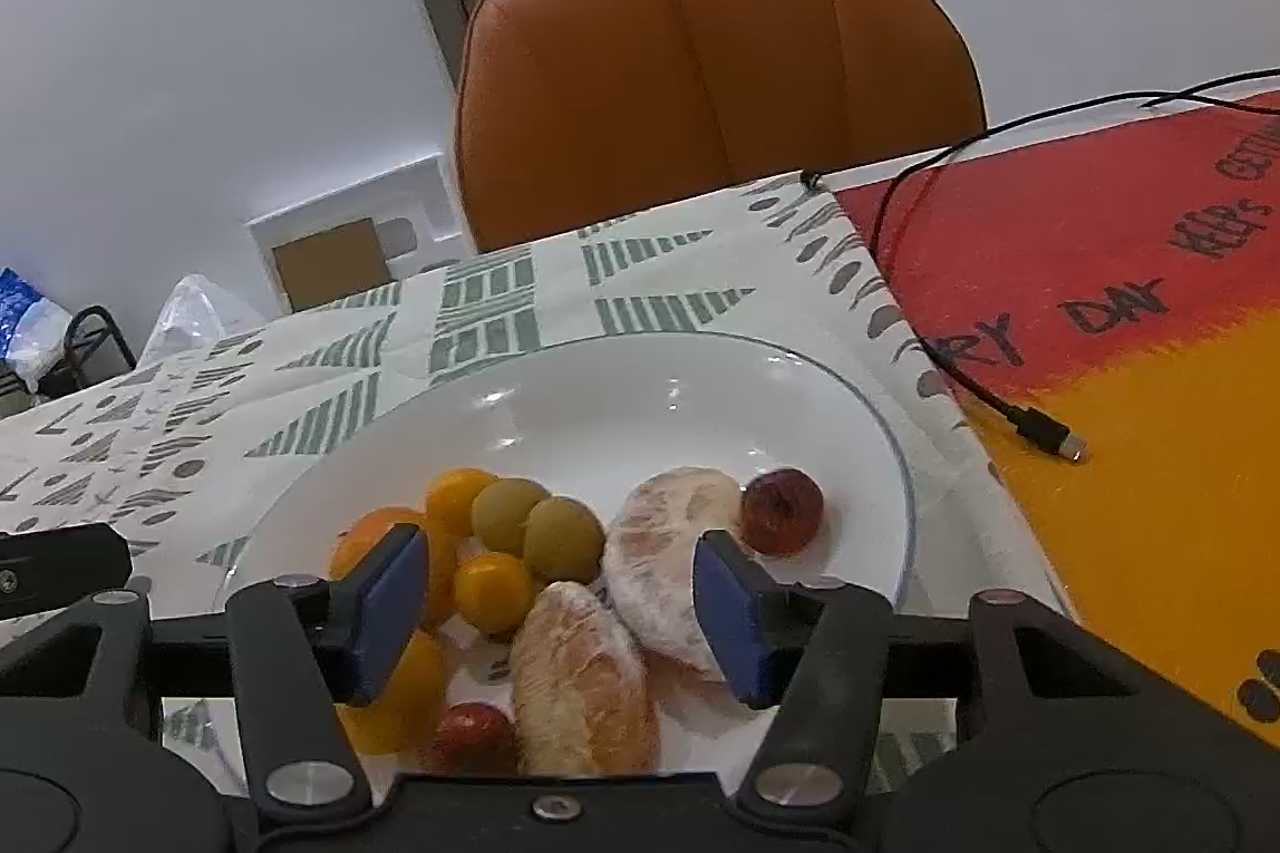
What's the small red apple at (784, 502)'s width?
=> 23 millimetres
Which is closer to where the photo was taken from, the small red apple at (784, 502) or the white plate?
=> the small red apple
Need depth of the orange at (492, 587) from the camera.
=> 235 millimetres
